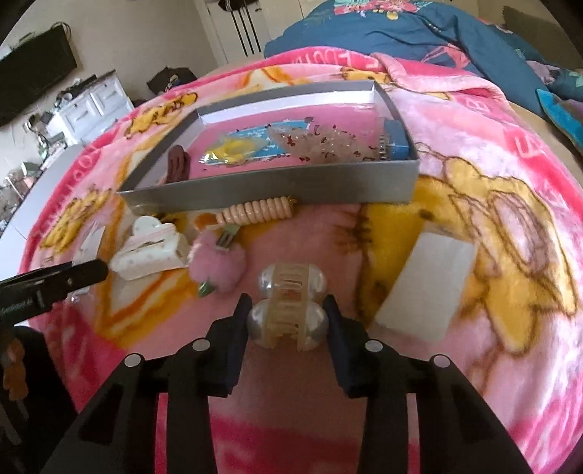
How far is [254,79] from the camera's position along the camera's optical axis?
474 mm

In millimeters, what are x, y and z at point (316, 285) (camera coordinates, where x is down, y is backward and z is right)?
(22, -105, 11)

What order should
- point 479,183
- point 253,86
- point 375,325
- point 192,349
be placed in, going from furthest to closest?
point 253,86
point 479,183
point 375,325
point 192,349

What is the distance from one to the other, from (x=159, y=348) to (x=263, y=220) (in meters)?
0.122

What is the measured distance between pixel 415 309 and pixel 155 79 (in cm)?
254.0

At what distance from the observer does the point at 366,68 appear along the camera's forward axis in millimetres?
377

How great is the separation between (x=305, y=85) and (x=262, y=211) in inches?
9.80

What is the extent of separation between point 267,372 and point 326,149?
143 millimetres

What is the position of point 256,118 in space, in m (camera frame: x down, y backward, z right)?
(-0.184, -0.326, -0.053)

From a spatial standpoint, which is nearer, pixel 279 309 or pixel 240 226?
pixel 279 309

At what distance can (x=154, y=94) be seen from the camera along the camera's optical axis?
1.669 metres

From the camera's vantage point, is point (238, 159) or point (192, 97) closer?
point (238, 159)

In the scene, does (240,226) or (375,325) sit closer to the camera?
(375,325)

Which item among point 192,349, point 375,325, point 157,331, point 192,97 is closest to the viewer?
point 192,349

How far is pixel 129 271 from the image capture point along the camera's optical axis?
0.494 feet

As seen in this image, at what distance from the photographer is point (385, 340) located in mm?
107

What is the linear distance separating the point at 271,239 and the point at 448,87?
429mm

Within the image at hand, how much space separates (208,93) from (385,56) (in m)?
0.448

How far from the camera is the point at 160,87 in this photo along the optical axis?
1602 mm

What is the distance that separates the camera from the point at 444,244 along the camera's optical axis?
0.397ft

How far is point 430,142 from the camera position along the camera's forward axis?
0.205 m

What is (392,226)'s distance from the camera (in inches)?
6.18

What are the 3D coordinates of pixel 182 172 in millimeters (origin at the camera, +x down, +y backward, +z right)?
(-82, -263, -137)
